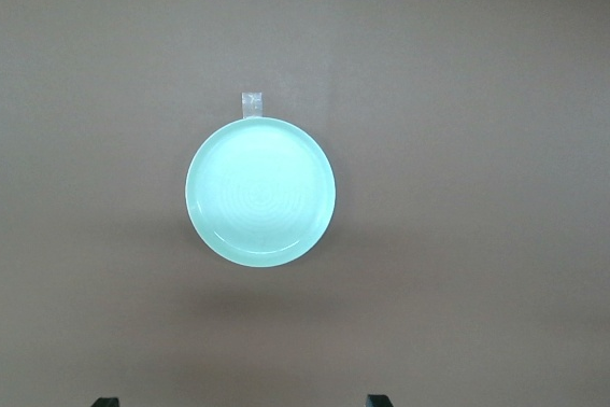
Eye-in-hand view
(1) teleop here, will the plate at [259, 192] fit between the pads at 100 millimeters open? Answer yes or no.
Solution: No
(2) please estimate depth for the plate at [259, 192]
(in mm) Just the number.
Solution: 527
